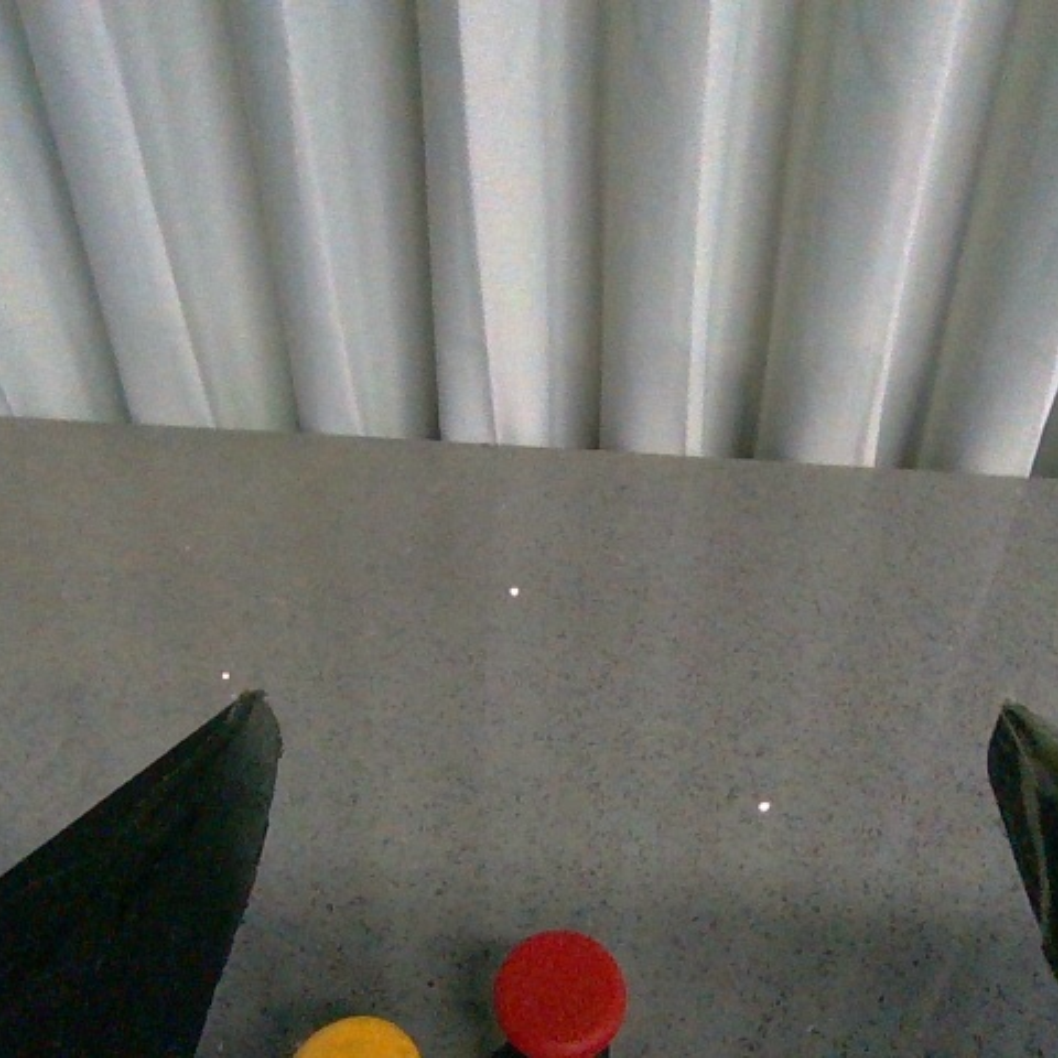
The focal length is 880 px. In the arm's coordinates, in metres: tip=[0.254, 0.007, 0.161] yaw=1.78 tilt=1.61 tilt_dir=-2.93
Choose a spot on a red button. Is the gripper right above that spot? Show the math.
Red button: pixel (558, 990)
Spot straight below the gripper: below the image
Error right in the image ~ -0.001 m
Error up in the image ~ 0.078 m
Image right, in the arm's axes = (cos(yaw), sin(yaw)) = (cos(1.78), sin(1.78)) = (-0.208, 0.978)
Image up, in the arm's axes = (-sin(yaw), cos(yaw)) = (-0.978, -0.208)
Move = error right * image right + error up * image up = -0.001 * (-0.208, 0.978) + 0.078 * (-0.978, -0.208) = (-0.076, -0.017) m
Goal = tip + move = (0.254, 0.007) + (-0.076, -0.017) = (0.178, -0.010) m
Length of the move = sqrt((-0.076)**2 + (-0.017)**2) = 0.078 m
Lined up (within 0.02 m)? 0.078 >= 0.02, so no
